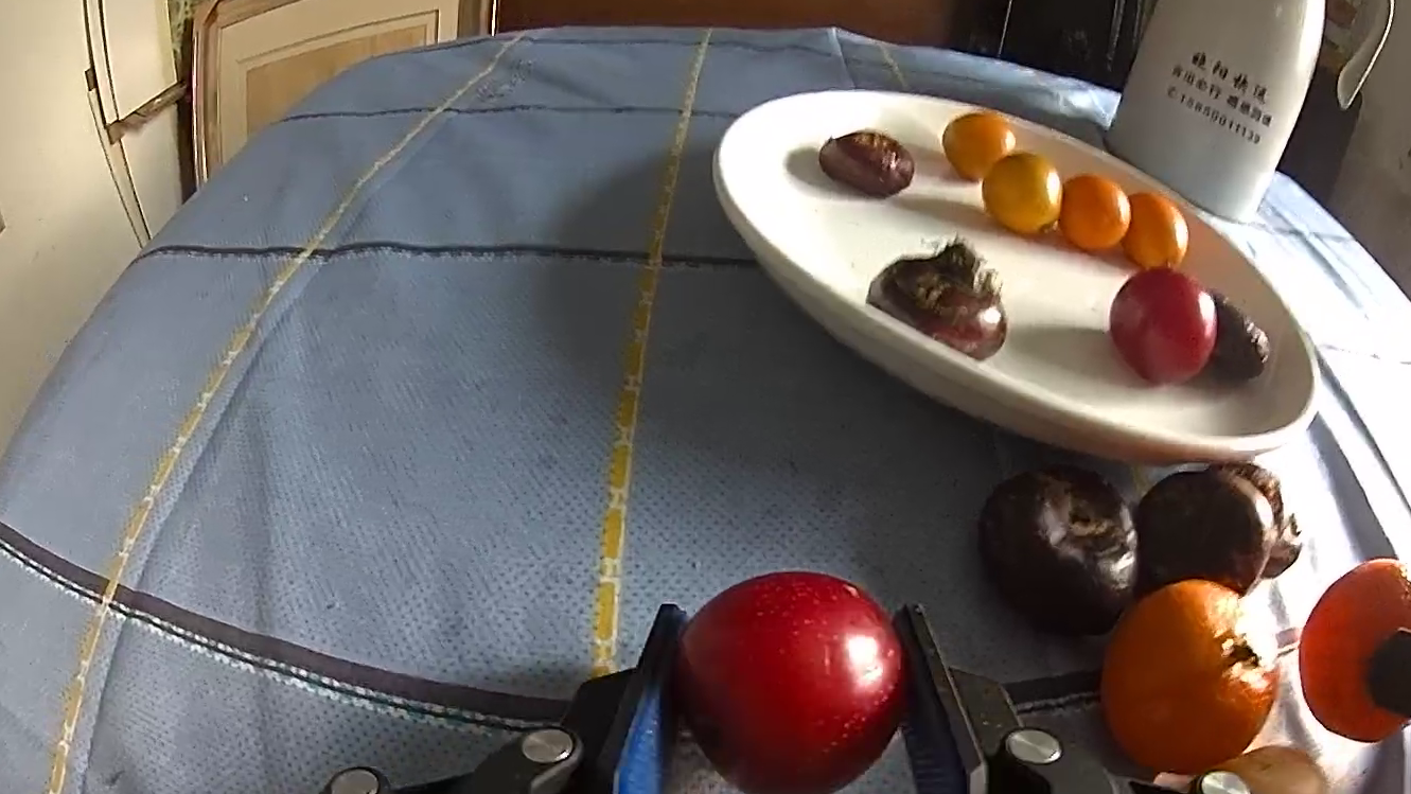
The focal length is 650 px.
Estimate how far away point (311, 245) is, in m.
0.22
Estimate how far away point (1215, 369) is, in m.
0.21
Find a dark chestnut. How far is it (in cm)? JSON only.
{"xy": [1059, 543], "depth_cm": 14.4}
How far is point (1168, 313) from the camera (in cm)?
19.1
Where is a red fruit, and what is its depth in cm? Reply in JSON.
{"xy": [788, 682], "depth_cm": 9.2}
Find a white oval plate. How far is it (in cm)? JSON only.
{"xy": [811, 232], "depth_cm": 24.0}
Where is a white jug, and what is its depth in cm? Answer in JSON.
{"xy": [1218, 84], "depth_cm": 32.8}
